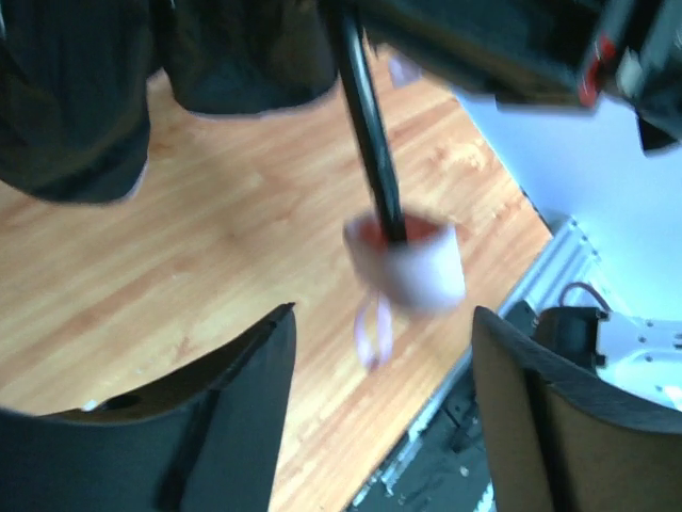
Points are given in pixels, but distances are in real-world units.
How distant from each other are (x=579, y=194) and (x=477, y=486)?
461mm

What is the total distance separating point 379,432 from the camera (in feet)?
1.496

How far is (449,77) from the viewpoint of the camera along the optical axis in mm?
157

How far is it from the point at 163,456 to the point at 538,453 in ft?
0.206

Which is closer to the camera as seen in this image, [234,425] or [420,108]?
[234,425]

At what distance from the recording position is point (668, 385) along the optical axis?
0.381 meters

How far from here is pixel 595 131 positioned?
61.1 centimetres

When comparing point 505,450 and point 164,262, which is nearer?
point 505,450

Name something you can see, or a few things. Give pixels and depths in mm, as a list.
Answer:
- handle [384, 323]: 494 mm

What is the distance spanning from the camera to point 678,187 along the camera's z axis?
0.575 m

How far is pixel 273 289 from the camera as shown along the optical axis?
452 mm

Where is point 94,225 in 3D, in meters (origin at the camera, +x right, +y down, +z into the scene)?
(-0.201, -0.025, 0.398)

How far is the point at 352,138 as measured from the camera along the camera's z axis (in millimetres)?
553

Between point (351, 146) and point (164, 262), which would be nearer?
point (164, 262)

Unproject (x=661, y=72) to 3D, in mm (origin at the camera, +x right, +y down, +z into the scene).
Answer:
(115, -67, 154)

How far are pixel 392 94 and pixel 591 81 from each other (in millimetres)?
502

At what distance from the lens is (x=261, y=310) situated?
1.441 feet

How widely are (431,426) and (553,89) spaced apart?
0.422m
